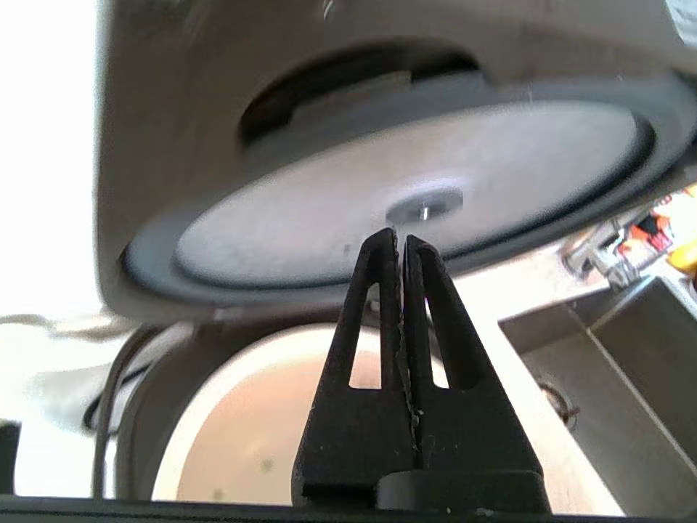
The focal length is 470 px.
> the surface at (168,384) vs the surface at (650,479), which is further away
The surface at (650,479)
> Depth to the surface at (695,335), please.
84.4 cm
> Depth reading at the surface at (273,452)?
35.6 cm
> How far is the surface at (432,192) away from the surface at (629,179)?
12.4 cm
